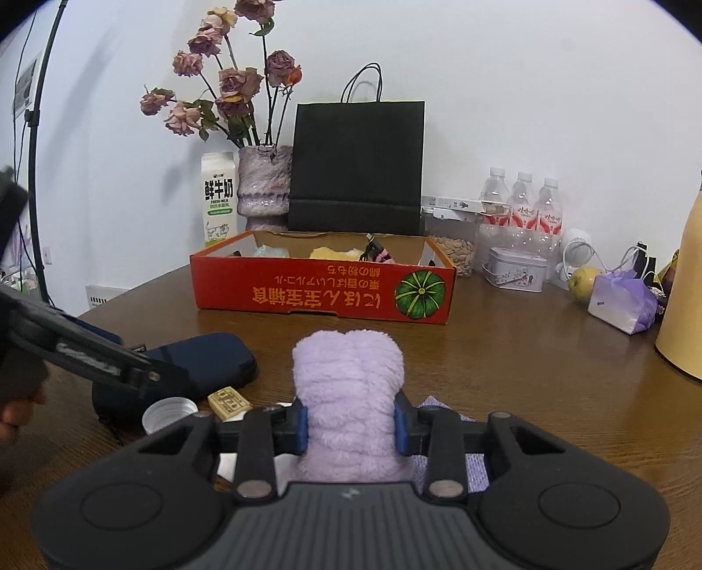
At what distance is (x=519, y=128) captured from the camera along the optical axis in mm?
536

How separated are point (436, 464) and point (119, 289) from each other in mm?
1215

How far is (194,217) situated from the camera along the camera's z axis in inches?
30.65

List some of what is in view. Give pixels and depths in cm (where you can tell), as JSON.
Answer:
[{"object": "small tan block", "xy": [228, 402], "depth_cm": 21.1}, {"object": "rolled lilac towel", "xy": [349, 394], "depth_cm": 11.2}, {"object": "white bottle cap", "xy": [168, 413], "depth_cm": 19.1}, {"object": "purple cloth", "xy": [471, 459]}, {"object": "red cardboard box", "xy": [325, 298], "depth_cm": 37.6}]

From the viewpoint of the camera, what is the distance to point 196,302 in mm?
393

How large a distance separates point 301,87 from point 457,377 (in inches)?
27.19

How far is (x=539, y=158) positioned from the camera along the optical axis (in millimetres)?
549

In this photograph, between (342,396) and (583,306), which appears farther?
(583,306)

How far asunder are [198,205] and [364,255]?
0.591 m

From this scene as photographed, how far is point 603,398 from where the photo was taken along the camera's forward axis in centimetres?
23.3

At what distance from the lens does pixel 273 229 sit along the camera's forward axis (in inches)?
25.12

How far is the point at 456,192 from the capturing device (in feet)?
2.054

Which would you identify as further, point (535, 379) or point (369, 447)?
point (535, 379)

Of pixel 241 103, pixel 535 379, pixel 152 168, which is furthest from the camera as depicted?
pixel 152 168

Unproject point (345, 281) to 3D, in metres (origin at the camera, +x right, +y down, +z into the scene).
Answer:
(-0.007, -0.040, 0.365)

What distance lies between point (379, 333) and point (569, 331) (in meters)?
0.371

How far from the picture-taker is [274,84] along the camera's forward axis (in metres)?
0.461

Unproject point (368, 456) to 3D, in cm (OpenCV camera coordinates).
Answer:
(0.6, 4.7, 10.3)
